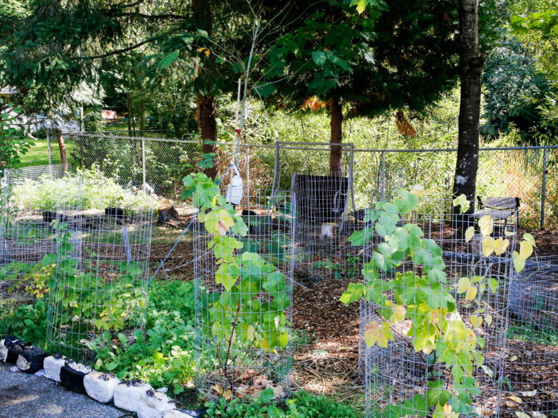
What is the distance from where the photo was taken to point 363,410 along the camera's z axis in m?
2.98

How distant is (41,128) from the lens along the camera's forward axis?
1038 centimetres

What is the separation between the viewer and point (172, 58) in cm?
528

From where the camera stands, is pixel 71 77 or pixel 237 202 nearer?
pixel 237 202

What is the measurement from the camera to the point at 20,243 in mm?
4588

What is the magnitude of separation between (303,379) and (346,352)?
554 mm

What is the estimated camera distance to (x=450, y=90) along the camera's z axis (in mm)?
7731

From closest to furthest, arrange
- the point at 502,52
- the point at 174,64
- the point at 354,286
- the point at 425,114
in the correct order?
1. the point at 354,286
2. the point at 174,64
3. the point at 425,114
4. the point at 502,52

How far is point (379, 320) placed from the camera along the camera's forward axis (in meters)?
3.10

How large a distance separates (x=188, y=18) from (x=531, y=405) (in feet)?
20.6

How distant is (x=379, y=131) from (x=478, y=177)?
9.25 feet

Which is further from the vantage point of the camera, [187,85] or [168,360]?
[187,85]

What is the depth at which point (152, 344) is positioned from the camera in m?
3.55

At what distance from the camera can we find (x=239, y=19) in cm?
696

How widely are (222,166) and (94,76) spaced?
10.2 ft

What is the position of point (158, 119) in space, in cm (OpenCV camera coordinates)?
(-366, -274, 1426)

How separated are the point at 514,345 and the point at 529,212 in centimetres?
555

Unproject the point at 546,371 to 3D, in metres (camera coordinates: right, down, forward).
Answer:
(1.90, 1.16, 3.39)

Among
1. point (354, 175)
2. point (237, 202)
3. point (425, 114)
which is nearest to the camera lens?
point (237, 202)

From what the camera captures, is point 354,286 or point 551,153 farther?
point 551,153

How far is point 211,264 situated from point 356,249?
2.31m

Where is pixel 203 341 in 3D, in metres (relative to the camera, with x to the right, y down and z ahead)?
(-0.52, 0.91, 3.20)

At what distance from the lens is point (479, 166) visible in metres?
9.53
